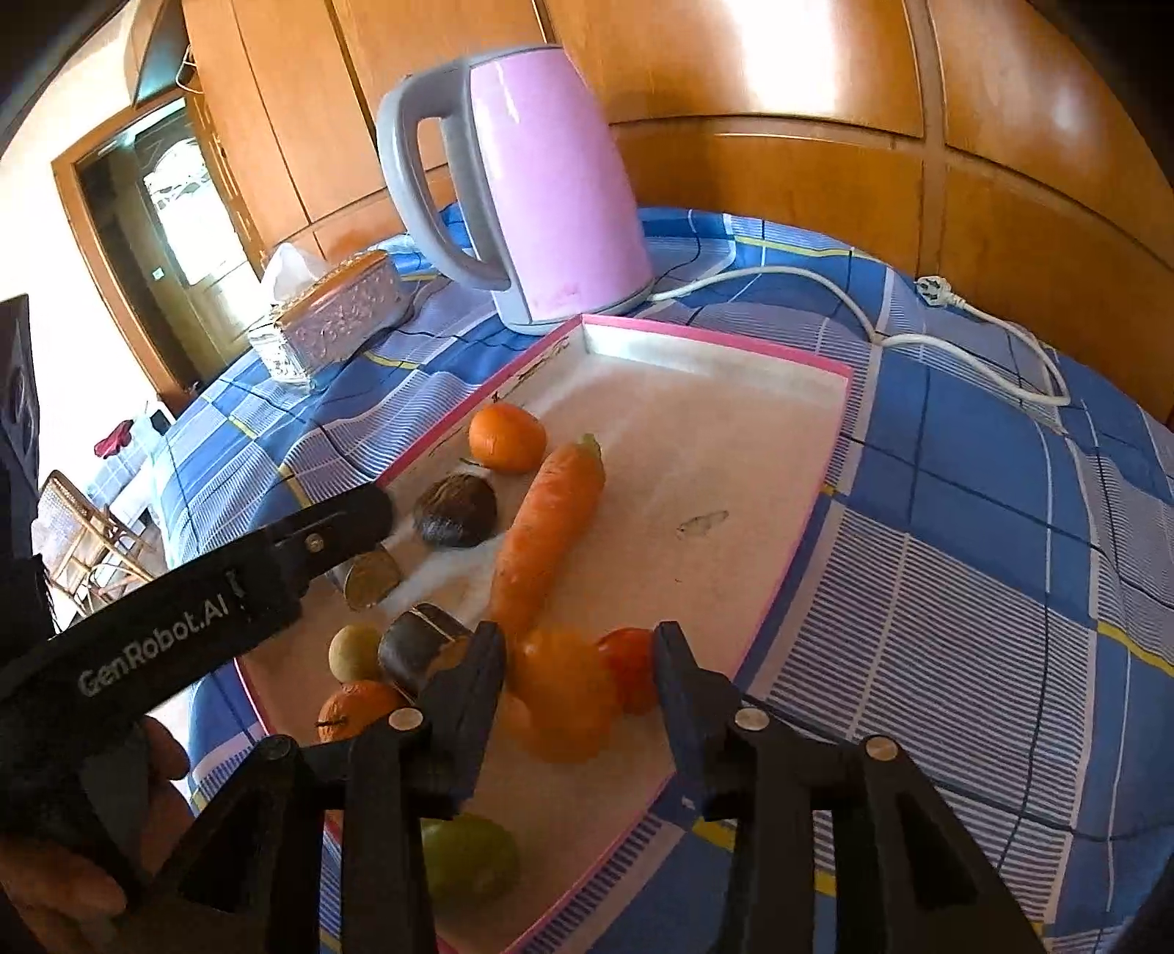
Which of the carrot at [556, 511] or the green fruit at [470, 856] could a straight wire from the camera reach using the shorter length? the green fruit
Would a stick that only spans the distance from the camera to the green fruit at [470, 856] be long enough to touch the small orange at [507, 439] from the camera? no
